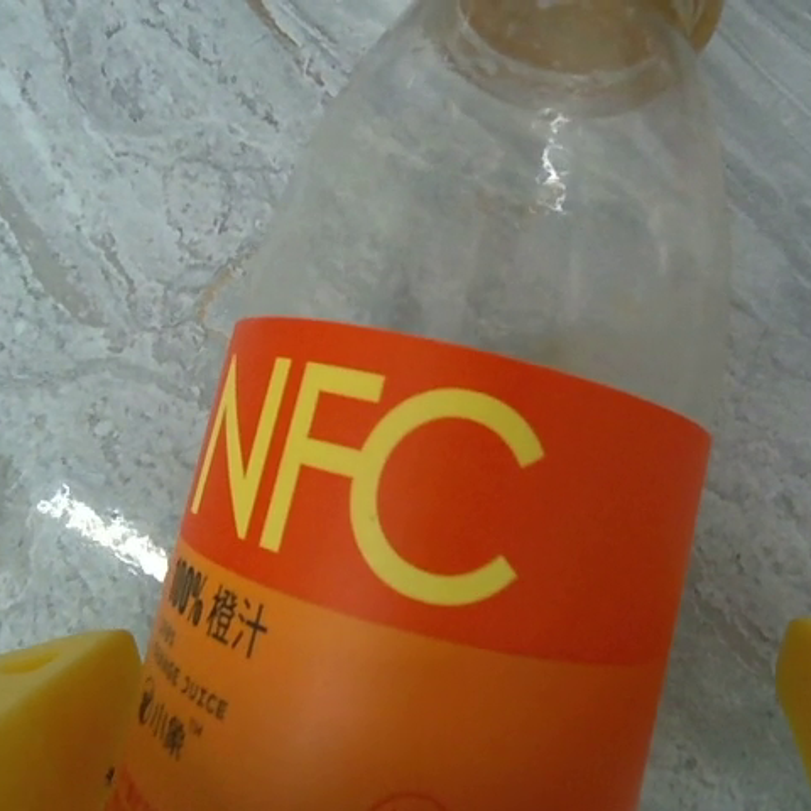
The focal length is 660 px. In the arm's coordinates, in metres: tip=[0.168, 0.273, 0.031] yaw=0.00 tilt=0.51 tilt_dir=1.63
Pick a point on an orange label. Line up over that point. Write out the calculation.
Orange label: at (451, 543)
Going straight down, the gripper lands at: (460, 655)
Gap right in the picture: about 0.001 m
Gap up in the picture: about 0.020 m
Picture right, in the arm's axes = (cos(yaw), sin(yaw)) = (cos(0.00), sin(0.00)) = (1.000, 0.000)
Picture up, in the arm's axes = (-sin(yaw), cos(yaw)) = (0.000, 1.000)
Move = gap right * picture right + gap up * picture up = 0.001 * (1.000, 0.000) + 0.020 * (0.000, 1.000) = (0.001, 0.020) m
Goal = tip + move = (0.168, 0.273) + (0.001, 0.020) = (0.169, 0.293) m
Distance to move = sqrt(0.001^2 + 0.020^2) = 0.02002 m
Lined up before the move (within 0.02 m)? 0.02002 >= 0.02, so no
